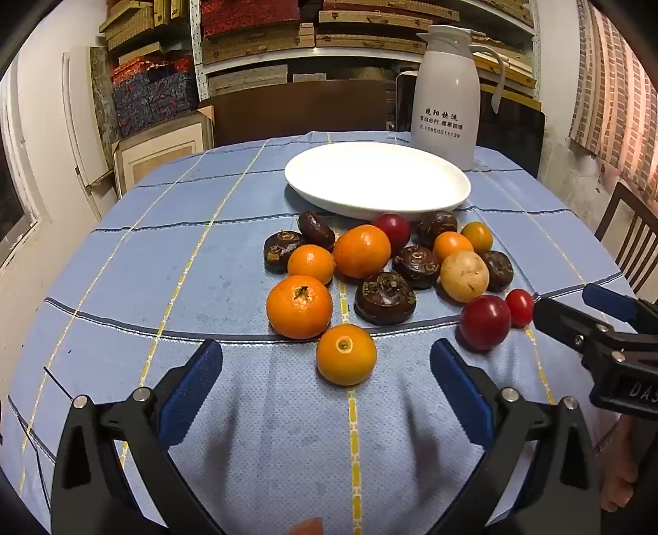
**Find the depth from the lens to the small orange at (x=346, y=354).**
5.1 in.

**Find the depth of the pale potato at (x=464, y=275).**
6.8 in.

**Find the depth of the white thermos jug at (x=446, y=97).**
13.0 in.

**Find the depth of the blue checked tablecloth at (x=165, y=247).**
10.5 in.

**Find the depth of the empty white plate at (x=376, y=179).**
14.1 in.

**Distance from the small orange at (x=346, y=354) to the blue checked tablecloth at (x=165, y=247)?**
10.3 in.

